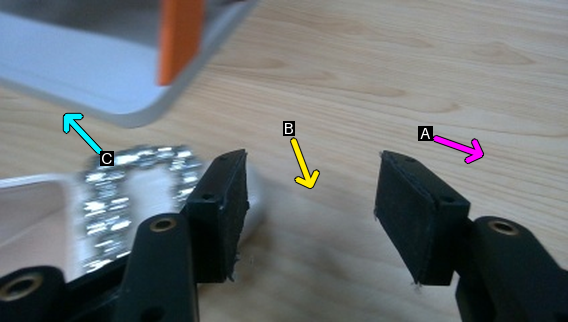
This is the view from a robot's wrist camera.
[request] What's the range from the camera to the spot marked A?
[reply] 162 mm
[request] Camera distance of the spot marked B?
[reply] 155 mm
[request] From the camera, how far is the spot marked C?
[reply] 187 mm
